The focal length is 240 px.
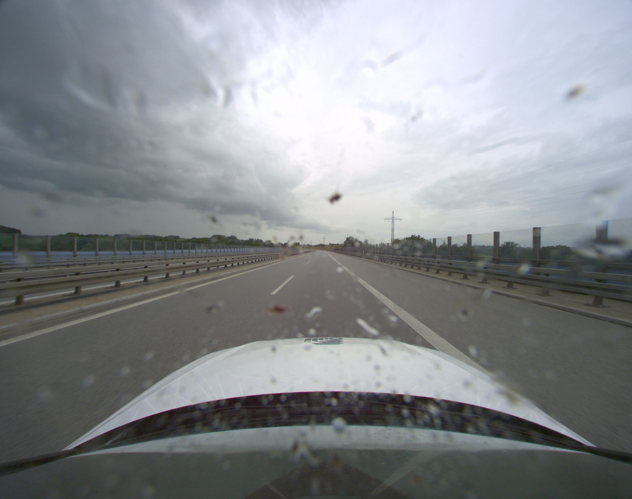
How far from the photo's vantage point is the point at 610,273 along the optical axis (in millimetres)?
6542

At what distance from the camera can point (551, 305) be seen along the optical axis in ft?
19.8

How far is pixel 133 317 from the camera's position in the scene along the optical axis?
550 cm

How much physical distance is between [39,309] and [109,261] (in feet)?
72.4

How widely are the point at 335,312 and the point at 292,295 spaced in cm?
245

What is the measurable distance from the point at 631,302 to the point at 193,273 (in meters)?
16.8

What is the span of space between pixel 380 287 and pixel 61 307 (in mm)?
9480

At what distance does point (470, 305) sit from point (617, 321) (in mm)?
2504

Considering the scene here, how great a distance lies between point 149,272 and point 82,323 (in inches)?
189

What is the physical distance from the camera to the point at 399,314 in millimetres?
5518

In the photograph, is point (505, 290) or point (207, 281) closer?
point (505, 290)

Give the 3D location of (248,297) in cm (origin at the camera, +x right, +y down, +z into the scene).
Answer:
(-239, 160, 781)

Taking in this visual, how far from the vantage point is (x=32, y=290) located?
5.62 m

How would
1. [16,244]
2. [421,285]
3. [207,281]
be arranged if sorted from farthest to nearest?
[16,244] → [207,281] → [421,285]

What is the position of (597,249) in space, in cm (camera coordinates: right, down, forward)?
(792, 3, 676)

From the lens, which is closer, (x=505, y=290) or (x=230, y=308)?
(x=230, y=308)

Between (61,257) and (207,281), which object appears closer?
(207,281)

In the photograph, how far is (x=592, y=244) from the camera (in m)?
6.94

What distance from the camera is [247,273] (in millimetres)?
15873

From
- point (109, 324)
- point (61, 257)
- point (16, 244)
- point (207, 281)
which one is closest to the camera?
point (109, 324)

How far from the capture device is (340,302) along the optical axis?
22.5 ft

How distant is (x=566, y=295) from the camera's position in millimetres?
6922

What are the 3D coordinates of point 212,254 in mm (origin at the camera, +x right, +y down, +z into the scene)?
(-20450, 1153, 44679)
